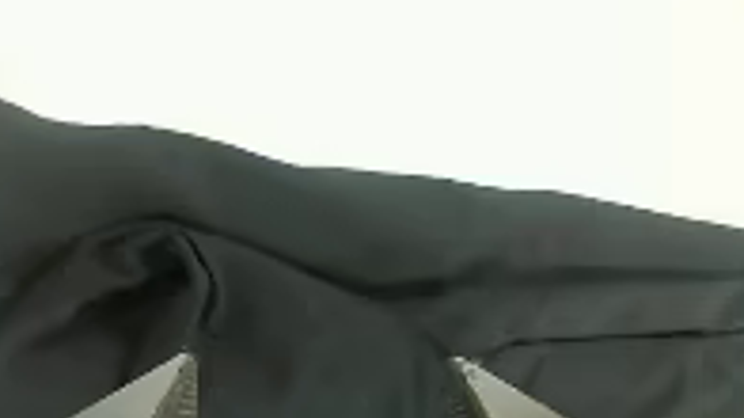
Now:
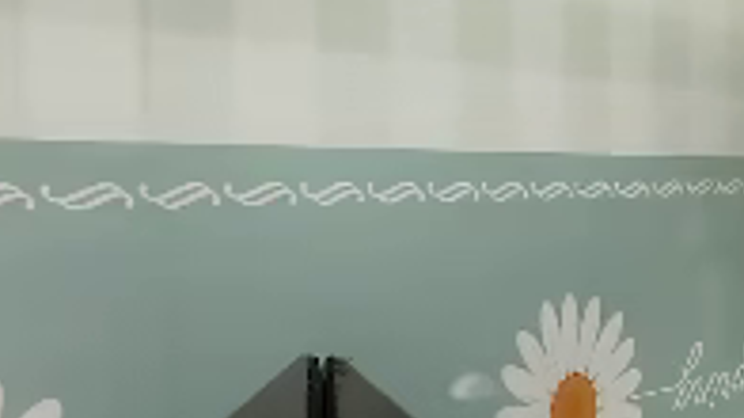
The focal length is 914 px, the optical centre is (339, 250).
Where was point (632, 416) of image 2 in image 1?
out of view
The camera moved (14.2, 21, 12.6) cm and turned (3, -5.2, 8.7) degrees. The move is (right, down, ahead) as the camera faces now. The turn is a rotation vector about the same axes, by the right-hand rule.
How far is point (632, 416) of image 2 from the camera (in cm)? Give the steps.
In image 1: out of view, so can't triangulate
Depth by eye ≈ 50.2 cm
